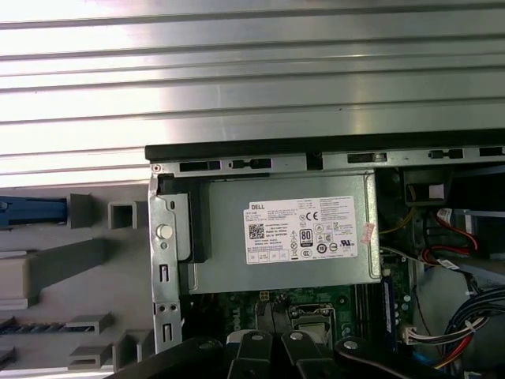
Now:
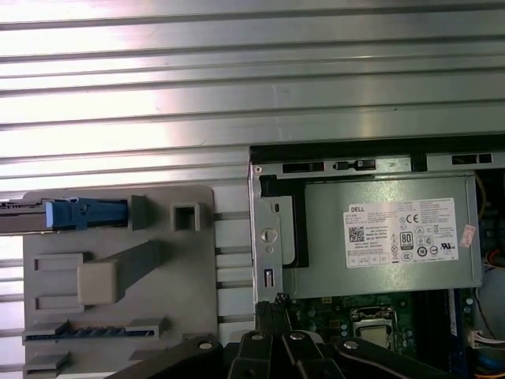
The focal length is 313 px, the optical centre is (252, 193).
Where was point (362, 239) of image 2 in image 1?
[262, 236]
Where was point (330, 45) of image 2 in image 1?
[274, 46]
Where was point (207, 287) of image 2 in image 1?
[150, 284]
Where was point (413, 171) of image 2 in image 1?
[309, 170]
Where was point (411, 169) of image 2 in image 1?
[307, 167]
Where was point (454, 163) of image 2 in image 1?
[349, 161]
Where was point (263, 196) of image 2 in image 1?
[159, 194]
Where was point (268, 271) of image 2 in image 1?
[163, 266]
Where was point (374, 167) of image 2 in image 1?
[270, 166]
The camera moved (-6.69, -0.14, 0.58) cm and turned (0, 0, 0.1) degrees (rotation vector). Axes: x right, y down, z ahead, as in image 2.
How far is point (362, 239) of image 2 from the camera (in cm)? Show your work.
Same point in image 1: (262, 236)
Lens distortion: small
Without the rotation = (262, 236) rotated by (0, 0, -0.1) degrees = (262, 236)
Disparity in x = 262 − 362 = -100 px
Pixels from centre = 262 − 252 = 10 px
Depth = (focal length × move right − pixels from centre × move ahead) ÷ disparity = (313 × (-6.69) − 10 × 0.58) ÷ (-100) = (-2093.97 − 5.8) ÷ (-100) = -2099.77 ÷ (-100) = 21.0 cm
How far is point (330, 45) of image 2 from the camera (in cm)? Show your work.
Same point in image 1: (274, 46)
Lens distortion: small
Without the rotation = (274, 46) rotated by (0, 0, -0.1) degrees = (274, 46)
Disparity in x = 274 − 330 = -56 px
Pixels from centre = 274 − 252 = 22 px
Depth = (focal length × move right − pixels from centre × move ahead) ÷ disparity = (313 × (-6.69) − 22 × 0.58) ÷ (-56) = (-2093.97 − 12.76) ÷ (-56) = -2106.73 ÷ (-56) = 37.6 cm
